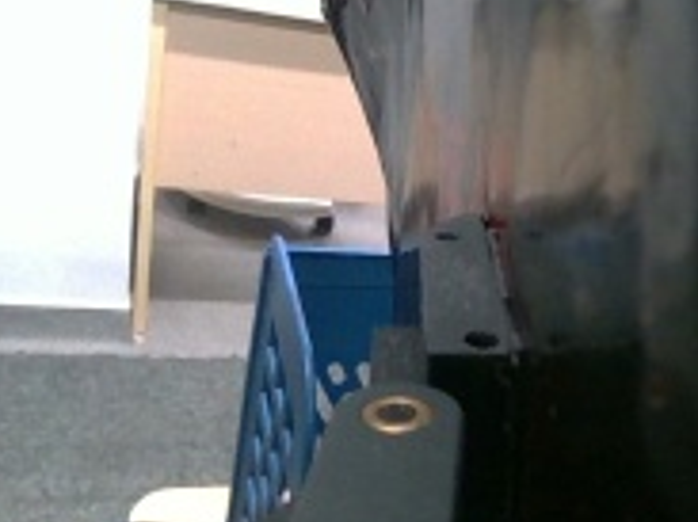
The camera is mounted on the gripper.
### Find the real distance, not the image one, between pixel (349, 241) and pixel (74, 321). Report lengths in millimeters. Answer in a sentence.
A straight line from pixel (349, 241) to pixel (74, 321) would be 781 mm long.

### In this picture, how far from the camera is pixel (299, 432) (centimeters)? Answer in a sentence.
In this image, the depth of pixel (299, 432) is roughly 21.4 cm.

